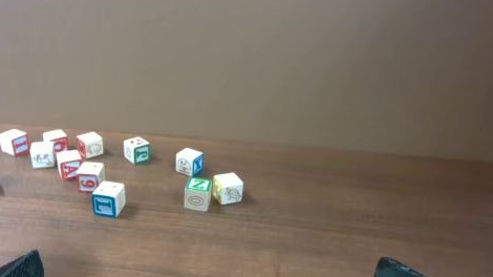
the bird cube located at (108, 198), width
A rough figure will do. Roughly 4 cm
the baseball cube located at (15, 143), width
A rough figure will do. Roughly 4 cm
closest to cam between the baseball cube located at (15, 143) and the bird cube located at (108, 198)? The bird cube
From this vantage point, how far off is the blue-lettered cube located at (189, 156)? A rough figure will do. Roughly 51 cm
